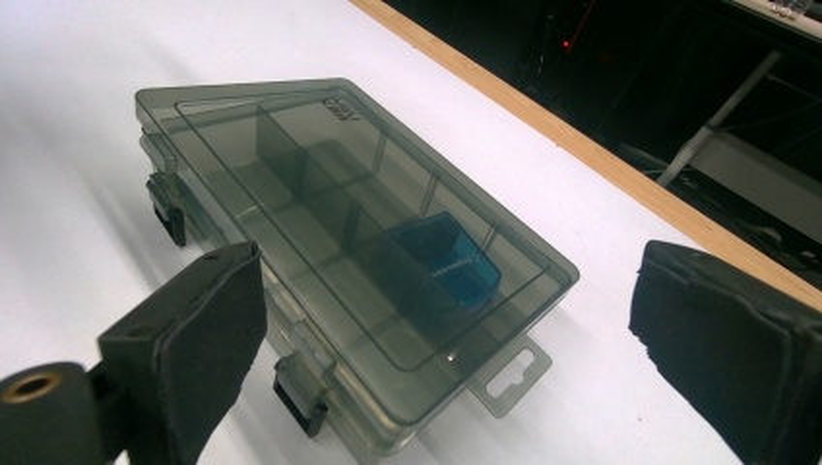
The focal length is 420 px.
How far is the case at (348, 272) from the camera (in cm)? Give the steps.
True size ≈ 21.8 cm
Edges: (136, 98), (511, 406)
Size in pixels = √((511 − 136)² + (406 − 98)²) = 485 px
Distance = focal length × true size ÷ size in pixels = 420 × 21.8 ÷ 485 = 18.9 cm
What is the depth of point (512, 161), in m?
0.36
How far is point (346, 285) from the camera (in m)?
0.23
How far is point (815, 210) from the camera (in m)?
1.31
